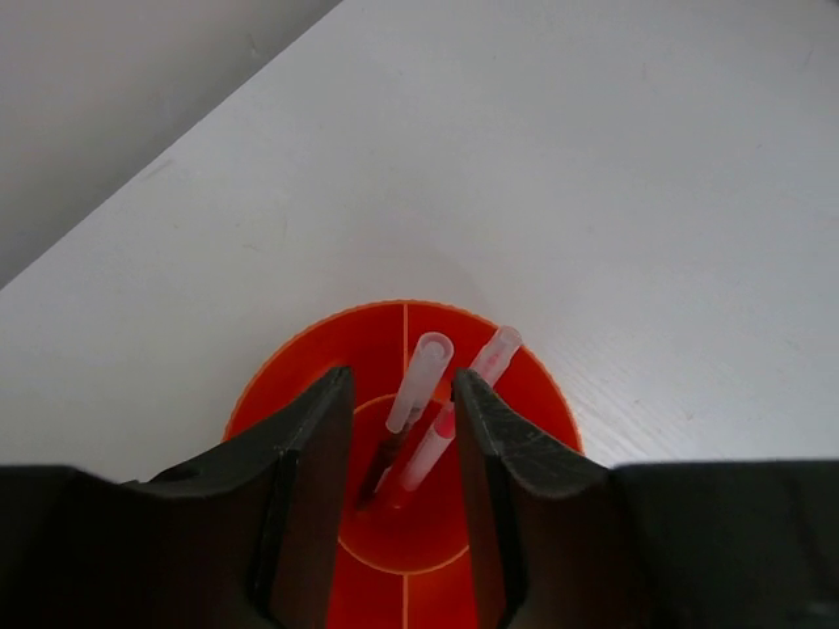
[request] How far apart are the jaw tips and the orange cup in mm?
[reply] 71 mm.
